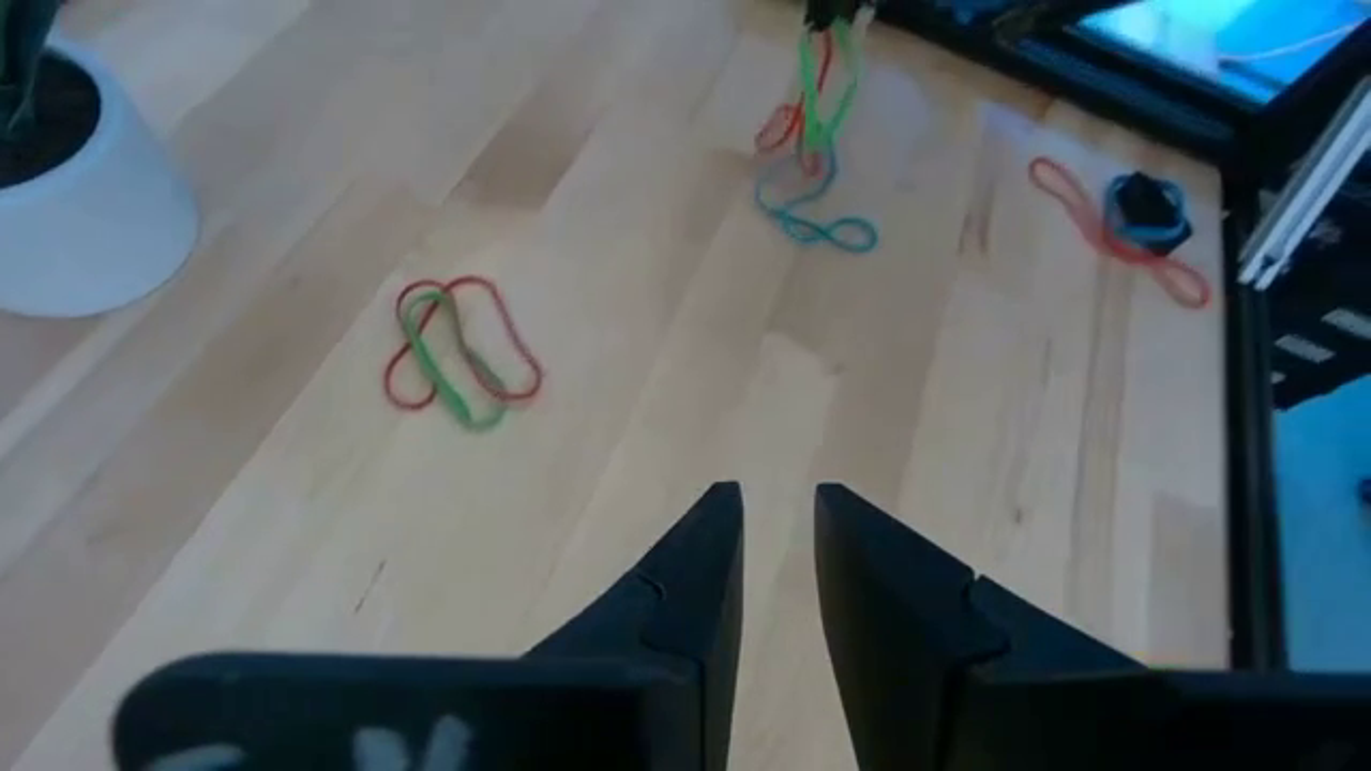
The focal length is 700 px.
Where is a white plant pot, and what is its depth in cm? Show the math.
Pixel: (101, 217)
Endpoints: (99, 63), (99, 311)
Size in pixels = 311 - 63 = 248 px
Actual size: about 10.5 cm
Depth = focal length * actual size / size in pixels = 700 * 10.5 / 248 = 29.6 cm
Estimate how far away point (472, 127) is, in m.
0.40
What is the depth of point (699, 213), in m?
0.41
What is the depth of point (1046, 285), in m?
0.44
